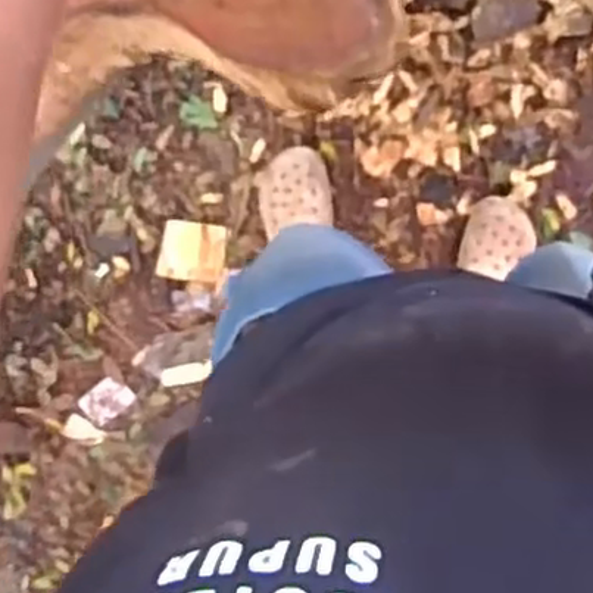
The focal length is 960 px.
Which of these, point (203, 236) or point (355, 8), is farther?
point (203, 236)

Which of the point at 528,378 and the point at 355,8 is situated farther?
the point at 355,8

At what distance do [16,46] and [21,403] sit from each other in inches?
52.88

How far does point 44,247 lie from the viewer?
5.212ft

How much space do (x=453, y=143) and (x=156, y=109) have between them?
0.480m

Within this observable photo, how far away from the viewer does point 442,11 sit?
1.392 meters

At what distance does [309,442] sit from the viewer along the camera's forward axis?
35.6 cm

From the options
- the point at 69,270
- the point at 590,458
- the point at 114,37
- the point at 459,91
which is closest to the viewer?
the point at 590,458

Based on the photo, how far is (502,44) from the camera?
1401mm

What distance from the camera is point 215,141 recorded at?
1.525 metres

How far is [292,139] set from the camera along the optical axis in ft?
4.934

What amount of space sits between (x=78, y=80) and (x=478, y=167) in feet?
3.047

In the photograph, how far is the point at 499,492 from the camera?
0.303 m

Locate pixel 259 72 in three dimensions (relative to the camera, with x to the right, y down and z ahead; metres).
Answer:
(-0.021, -0.129, 0.545)

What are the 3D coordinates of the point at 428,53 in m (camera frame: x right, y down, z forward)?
(0.199, -0.365, 1.407)

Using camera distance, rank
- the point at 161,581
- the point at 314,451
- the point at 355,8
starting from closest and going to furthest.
the point at 161,581 → the point at 314,451 → the point at 355,8

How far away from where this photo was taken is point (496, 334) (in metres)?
0.389

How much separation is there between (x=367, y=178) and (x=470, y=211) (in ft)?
0.550

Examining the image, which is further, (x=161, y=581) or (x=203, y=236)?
(x=203, y=236)

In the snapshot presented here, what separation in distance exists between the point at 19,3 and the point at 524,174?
1.186 meters

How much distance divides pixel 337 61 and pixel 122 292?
108.5cm

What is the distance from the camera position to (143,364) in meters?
1.554

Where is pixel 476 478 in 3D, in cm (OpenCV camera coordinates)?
(5.8, 5.9, 30.9)
